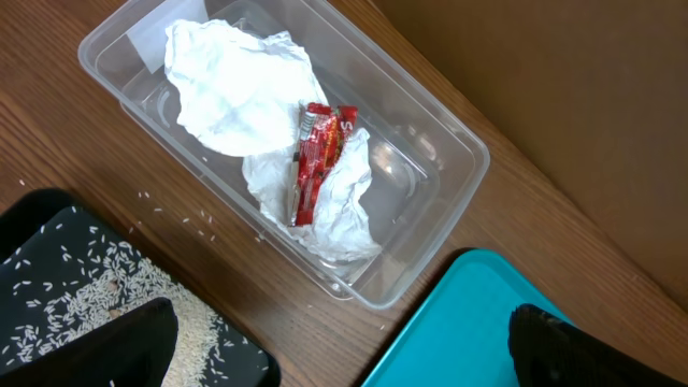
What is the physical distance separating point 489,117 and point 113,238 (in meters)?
0.452

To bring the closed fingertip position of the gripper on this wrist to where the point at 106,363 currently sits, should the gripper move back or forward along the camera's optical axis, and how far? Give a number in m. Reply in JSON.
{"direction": "back", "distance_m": 0.027}

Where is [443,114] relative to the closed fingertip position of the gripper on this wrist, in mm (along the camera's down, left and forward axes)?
(-108, -92, 229)

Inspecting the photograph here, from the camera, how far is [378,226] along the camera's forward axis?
1.282ft

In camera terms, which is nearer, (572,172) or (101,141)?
(101,141)

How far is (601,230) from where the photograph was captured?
1.526 feet

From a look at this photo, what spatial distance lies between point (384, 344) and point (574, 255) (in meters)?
0.281

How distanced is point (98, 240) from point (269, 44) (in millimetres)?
254

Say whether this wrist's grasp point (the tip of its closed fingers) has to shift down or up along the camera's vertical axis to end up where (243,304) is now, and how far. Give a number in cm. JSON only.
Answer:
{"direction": "down", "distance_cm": 7.6}

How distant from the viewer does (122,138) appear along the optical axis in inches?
13.77

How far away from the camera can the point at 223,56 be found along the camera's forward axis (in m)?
0.357

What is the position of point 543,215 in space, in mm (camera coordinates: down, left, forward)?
(28, -257, 452)

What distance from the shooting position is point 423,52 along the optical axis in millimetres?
456

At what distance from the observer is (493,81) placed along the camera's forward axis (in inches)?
16.28

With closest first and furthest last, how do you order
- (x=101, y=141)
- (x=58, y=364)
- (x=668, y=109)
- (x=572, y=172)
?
(x=58, y=364)
(x=668, y=109)
(x=101, y=141)
(x=572, y=172)

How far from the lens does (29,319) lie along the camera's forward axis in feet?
0.990

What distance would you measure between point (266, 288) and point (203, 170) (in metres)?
0.140

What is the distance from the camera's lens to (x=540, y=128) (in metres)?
0.415

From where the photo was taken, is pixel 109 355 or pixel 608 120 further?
pixel 608 120

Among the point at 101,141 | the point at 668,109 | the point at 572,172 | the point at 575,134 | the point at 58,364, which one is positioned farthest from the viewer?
the point at 572,172

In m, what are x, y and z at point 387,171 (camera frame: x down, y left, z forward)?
(-0.027, -0.049, 0.407)

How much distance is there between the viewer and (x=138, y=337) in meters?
0.078

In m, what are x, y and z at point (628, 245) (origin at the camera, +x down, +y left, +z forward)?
(0.067, -0.369, 0.451)

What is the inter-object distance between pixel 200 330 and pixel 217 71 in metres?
0.258

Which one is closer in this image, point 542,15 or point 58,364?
point 58,364

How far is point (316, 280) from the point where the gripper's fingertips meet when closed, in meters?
0.280

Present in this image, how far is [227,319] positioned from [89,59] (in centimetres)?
24.9
